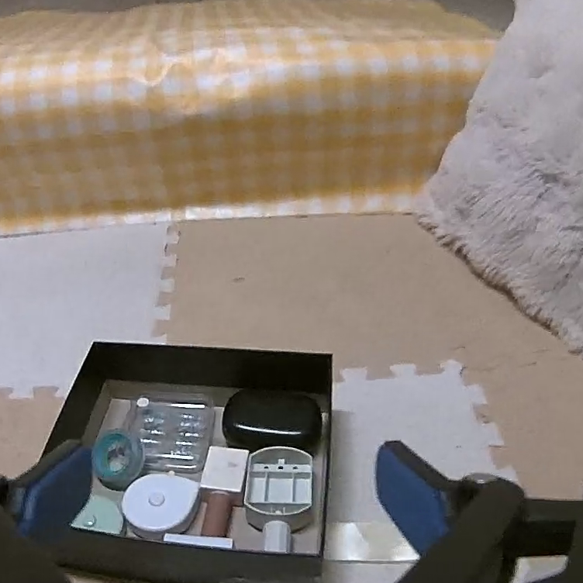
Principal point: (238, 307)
1. Express the location of the round white disc relative to the camera as a 3D vector in cm, with the axes being x right, y down, z forward.
(-5.9, 14.5, 39.9)
